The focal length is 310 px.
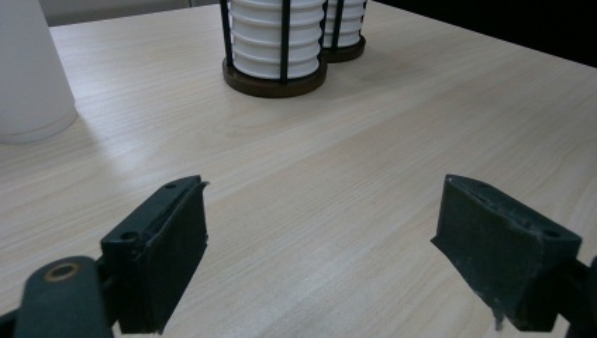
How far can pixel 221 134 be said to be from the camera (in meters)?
0.240

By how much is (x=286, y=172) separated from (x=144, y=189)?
0.092m

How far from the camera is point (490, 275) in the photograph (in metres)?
0.076

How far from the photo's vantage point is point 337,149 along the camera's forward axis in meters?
0.231

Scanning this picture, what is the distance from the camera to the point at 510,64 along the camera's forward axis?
14.54 inches

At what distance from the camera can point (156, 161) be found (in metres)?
0.213

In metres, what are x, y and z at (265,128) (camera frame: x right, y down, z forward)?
(-0.027, -0.033, 0.248)

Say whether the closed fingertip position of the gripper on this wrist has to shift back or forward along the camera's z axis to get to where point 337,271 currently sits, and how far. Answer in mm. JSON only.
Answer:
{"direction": "forward", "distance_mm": 43}

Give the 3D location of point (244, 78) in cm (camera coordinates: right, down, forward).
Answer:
(-5.1, -8.5, 28.4)

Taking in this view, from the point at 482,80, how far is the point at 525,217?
318mm

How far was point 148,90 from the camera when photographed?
11.25 inches

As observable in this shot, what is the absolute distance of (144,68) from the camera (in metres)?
0.320

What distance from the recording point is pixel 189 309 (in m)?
0.139

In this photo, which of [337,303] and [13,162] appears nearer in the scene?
[337,303]

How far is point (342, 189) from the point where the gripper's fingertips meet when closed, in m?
0.090

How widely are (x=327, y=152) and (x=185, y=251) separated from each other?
0.160 m

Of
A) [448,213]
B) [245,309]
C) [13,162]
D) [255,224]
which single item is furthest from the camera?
[13,162]

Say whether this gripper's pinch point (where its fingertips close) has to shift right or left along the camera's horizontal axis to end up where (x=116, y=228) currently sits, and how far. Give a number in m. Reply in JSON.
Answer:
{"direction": "left", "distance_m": 0.049}

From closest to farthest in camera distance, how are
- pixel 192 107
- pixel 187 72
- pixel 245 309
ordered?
pixel 245 309 → pixel 192 107 → pixel 187 72

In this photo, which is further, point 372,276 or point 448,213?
point 372,276

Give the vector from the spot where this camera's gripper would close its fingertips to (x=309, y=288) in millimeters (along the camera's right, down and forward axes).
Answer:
(-4, 51, 36)

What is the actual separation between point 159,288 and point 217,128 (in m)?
0.189

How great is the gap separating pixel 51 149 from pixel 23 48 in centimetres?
6.8

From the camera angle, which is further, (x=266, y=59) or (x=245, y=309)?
(x=266, y=59)

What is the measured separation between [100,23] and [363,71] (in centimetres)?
37.1

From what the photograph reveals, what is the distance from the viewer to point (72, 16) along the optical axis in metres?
1.264

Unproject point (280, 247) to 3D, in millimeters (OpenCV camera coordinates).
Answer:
(-10, 42, 166)
